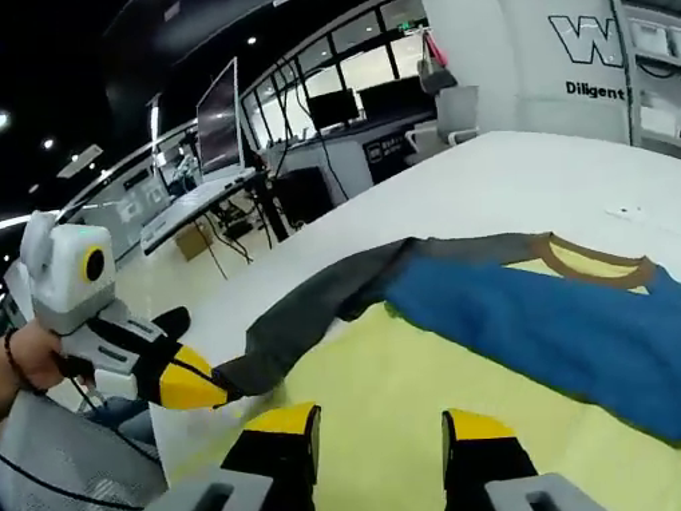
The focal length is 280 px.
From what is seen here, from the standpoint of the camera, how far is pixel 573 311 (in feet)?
0.531

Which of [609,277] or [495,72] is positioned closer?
[609,277]

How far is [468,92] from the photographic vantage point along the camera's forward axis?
168.1 cm

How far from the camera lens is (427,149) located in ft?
6.847

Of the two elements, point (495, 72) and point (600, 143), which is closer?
point (600, 143)

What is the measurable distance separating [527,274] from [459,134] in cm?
183.6

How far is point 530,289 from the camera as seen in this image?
0.200 metres

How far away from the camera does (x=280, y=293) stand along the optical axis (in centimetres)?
34.5

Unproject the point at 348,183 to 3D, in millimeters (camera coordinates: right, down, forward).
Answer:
(57, -578, 2225)

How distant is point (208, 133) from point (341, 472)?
29.27 inches

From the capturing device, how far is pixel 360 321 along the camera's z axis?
9.55 inches

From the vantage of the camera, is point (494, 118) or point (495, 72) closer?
point (495, 72)

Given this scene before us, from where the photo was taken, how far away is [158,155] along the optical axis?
4.325 m

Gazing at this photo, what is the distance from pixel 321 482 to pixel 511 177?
1.747 ft

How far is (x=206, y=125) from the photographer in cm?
61.7

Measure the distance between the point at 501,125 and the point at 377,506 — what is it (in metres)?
2.630

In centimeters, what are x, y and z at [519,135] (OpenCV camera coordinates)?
(56.7, -41.2, 72.7)

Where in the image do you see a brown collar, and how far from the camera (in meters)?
(593, 261), 0.195 meters
